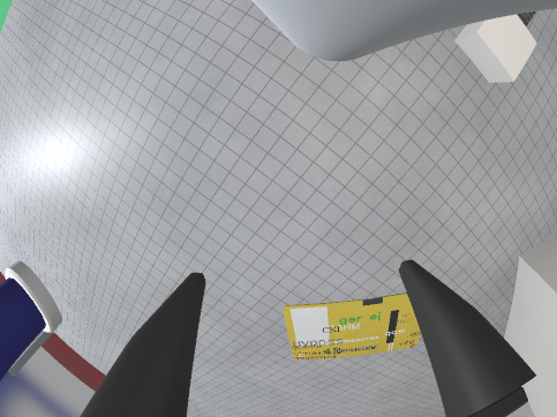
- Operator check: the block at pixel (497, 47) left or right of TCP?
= right
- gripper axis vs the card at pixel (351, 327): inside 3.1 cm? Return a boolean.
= false
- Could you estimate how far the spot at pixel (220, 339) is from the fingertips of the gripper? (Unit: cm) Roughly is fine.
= 10
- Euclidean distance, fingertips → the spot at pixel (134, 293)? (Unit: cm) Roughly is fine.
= 13
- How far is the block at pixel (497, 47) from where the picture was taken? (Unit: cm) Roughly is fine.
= 6
